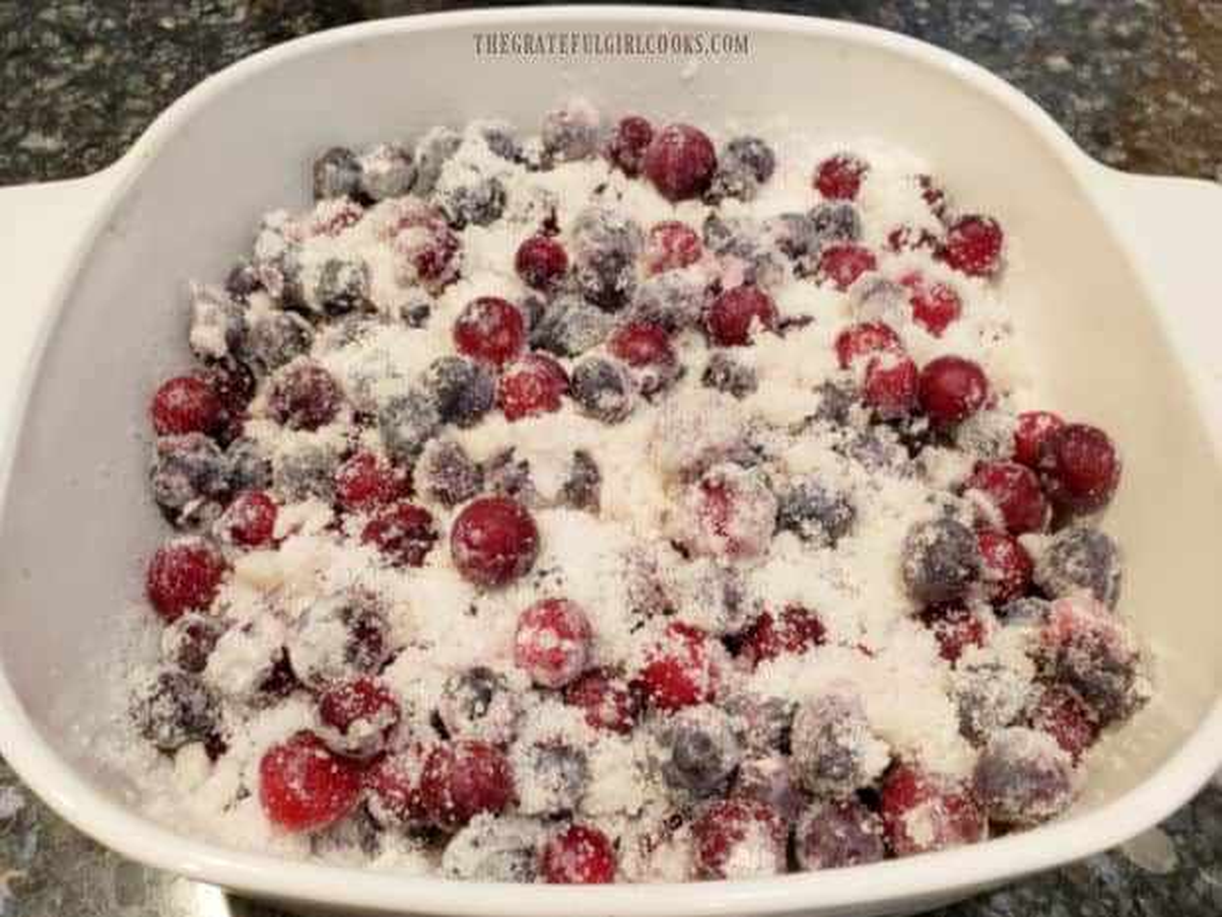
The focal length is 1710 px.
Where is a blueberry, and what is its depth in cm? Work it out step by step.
Pixel: (495, 850)
Endpoints: (442, 858), (546, 839)
Size in the image = sqrt((546 - 442)^2 + (858 - 839)^2) = 106 px
Physical size: about 1.6 cm
Distance = focal length * physical size / size in the image = 1710 * 1.6 / 106 = 25.8 cm
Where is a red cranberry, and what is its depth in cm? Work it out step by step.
Pixel: (927, 813)
Endpoints: (880, 799), (984, 831)
Size in the image = sqrt((984 - 880)^2 + (831 - 799)^2) = 109 px
Physical size: about 1.7 cm
Distance = focal length * physical size / size in the image = 1710 * 1.7 / 109 = 26.7 cm
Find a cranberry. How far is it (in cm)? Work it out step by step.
Pixel: (306, 783)
Endpoints: (259, 772), (359, 797)
Size in the image = sqrt((359 - 259)^2 + (797 - 772)^2) = 103 px
Physical size: about 1.6 cm
Distance = focal length * physical size / size in the image = 1710 * 1.6 / 103 = 26.6 cm
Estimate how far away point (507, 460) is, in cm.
31.0
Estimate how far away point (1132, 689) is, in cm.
27.3
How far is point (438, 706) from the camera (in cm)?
27.7
